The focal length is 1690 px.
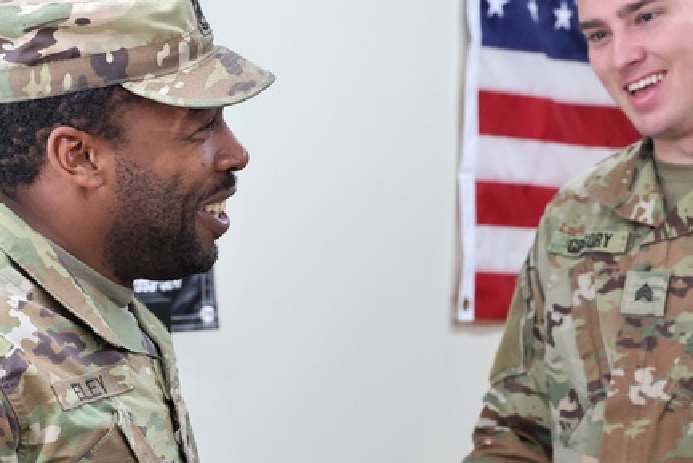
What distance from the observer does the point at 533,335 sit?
2838 mm

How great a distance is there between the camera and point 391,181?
3932mm

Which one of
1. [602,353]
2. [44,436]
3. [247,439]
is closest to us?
[44,436]

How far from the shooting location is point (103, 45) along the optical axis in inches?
70.7

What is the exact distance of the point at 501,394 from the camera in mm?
2848

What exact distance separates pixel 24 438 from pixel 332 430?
2149mm

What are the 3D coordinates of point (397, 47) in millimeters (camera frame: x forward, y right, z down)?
(3929, 118, -426)

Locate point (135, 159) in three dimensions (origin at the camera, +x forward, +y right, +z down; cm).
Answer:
(184, -23, -8)

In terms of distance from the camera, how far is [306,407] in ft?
12.4

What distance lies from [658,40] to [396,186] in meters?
1.36

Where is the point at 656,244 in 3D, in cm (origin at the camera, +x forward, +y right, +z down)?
(267, 48, 2)

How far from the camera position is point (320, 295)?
3.80 m

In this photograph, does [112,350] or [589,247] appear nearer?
[112,350]

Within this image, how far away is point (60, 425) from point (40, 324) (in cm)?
11

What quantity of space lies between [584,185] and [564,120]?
1398mm

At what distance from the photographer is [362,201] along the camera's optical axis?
3.88 metres

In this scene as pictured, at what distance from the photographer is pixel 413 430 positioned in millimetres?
3990

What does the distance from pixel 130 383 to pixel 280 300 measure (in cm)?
189

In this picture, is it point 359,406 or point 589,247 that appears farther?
point 359,406

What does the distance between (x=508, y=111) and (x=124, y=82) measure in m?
2.39

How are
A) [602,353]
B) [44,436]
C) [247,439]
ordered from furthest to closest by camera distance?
1. [247,439]
2. [602,353]
3. [44,436]

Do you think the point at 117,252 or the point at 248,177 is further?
the point at 248,177

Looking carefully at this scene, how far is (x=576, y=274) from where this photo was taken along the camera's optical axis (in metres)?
2.75
